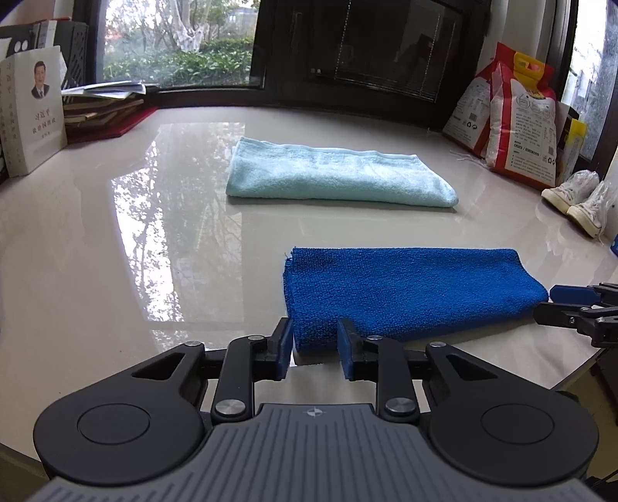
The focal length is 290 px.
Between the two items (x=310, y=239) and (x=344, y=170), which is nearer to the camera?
(x=310, y=239)

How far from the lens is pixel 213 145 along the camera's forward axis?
45.4 centimetres

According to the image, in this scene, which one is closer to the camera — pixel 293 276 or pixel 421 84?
pixel 293 276

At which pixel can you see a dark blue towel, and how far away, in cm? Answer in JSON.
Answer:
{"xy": [409, 293], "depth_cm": 20.6}

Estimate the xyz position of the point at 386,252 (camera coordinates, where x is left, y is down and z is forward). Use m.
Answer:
(-0.057, -0.001, 0.234)

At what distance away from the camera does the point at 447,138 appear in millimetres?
875

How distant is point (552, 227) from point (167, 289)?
0.636 metres

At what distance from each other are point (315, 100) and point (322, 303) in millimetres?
806

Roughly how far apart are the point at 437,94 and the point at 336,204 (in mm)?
870

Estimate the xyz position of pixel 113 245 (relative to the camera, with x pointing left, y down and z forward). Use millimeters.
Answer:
(185, -7, 216)

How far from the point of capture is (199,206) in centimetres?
28.8

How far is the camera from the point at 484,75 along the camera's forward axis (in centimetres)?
70.6

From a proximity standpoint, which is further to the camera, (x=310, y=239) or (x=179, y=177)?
(x=179, y=177)

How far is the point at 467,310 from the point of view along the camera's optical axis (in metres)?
0.197

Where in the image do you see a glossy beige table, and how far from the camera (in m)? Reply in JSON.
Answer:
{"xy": [155, 232], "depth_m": 0.242}

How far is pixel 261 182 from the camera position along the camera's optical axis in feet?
1.005

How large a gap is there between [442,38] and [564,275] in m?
0.907

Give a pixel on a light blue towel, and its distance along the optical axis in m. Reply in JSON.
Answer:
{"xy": [335, 175], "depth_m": 0.334}

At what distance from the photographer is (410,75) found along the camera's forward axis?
82.6 cm

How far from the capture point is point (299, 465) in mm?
41
